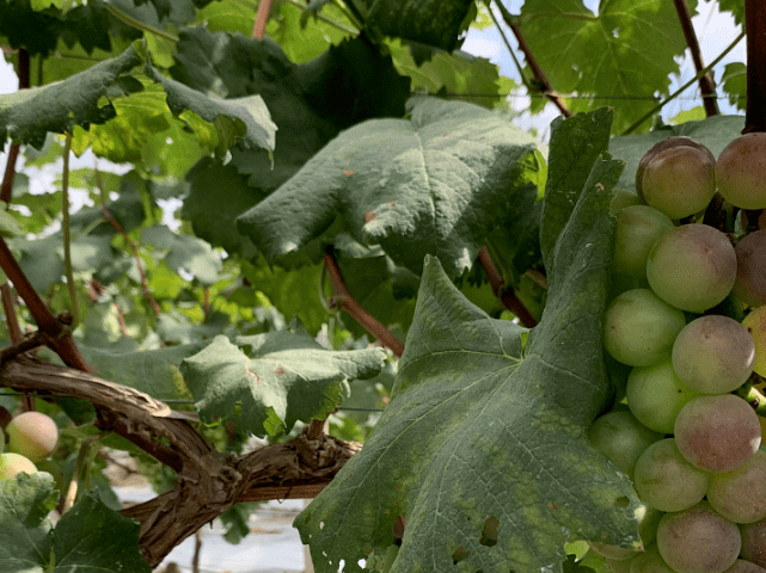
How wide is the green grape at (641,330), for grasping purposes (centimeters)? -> around 2.0 centimeters
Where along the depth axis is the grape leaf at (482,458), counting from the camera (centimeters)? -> around 30.1 centimeters
